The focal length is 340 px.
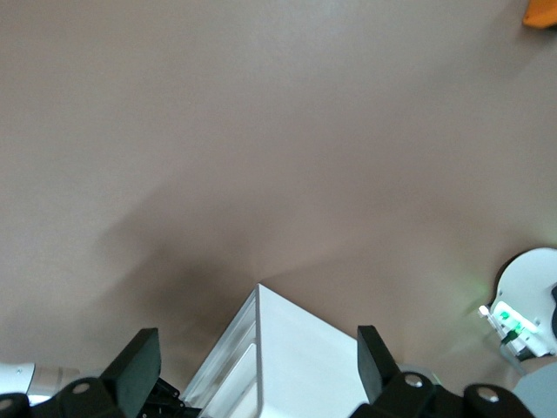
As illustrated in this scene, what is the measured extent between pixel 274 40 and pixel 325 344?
0.47 meters

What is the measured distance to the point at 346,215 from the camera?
22.49 inches

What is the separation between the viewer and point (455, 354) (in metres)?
0.66

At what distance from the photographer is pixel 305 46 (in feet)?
1.63

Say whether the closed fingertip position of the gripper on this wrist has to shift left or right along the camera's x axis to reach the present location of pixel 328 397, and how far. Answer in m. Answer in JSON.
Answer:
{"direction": "right", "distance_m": 0.070}

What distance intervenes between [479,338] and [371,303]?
0.24m

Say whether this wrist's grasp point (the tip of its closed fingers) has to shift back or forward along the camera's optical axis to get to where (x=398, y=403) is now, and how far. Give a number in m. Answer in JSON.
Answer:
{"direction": "back", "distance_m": 0.070}

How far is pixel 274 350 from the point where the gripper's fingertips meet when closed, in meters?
0.29

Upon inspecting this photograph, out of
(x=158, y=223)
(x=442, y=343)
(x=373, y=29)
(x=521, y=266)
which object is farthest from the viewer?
(x=442, y=343)

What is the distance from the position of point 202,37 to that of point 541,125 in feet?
1.84

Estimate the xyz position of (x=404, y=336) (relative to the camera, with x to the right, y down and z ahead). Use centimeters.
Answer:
(23.8, 24.3, 64.4)

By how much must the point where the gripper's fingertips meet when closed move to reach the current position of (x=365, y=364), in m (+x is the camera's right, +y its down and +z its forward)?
(0.045, 0.001, -0.031)

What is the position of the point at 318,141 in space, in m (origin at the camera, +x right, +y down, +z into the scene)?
(0.061, -0.109, 0.535)

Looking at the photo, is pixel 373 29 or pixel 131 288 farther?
pixel 131 288

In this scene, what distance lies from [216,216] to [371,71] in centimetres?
33.3

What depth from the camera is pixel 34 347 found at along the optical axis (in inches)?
23.42

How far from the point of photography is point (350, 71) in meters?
0.51

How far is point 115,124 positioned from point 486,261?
2.223ft

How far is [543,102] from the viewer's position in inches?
21.39

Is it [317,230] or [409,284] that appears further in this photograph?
[409,284]

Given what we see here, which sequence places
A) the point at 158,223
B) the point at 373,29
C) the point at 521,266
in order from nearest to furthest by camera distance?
the point at 373,29 < the point at 158,223 < the point at 521,266

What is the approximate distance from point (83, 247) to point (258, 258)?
289 mm

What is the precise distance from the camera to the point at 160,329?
1.978ft

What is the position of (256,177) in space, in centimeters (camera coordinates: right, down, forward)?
(-3.9, -5.3, 54.3)

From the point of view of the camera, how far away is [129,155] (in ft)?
1.71

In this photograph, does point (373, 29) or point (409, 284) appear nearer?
point (373, 29)

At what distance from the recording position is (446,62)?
0.52 metres
